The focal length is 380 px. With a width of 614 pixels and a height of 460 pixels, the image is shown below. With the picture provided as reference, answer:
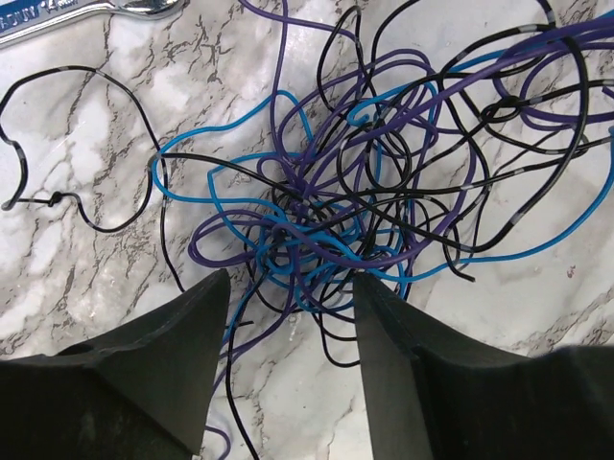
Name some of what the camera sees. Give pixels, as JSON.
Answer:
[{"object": "cables", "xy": [317, 192]}, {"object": "wrench", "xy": [144, 5]}]

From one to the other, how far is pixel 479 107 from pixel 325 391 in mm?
159

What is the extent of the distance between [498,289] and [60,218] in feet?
0.694

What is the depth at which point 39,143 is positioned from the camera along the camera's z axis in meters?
0.148

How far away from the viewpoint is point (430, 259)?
0.618ft

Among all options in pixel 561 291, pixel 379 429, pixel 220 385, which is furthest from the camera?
pixel 561 291

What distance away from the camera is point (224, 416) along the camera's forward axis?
0.597ft

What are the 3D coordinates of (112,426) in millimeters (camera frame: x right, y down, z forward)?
(-33, 32, 62)

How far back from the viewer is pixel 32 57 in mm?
143

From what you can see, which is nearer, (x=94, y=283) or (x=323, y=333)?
(x=94, y=283)

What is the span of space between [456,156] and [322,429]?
0.154m

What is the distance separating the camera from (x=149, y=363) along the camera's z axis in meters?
0.075

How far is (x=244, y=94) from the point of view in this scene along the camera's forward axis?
0.159 m

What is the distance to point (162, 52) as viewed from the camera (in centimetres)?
15.1

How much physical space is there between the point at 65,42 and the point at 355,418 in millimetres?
214

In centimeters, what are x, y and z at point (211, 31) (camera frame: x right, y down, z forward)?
(-4.0, -8.3, 15.3)

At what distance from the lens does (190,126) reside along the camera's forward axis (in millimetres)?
157

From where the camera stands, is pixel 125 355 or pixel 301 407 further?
pixel 301 407
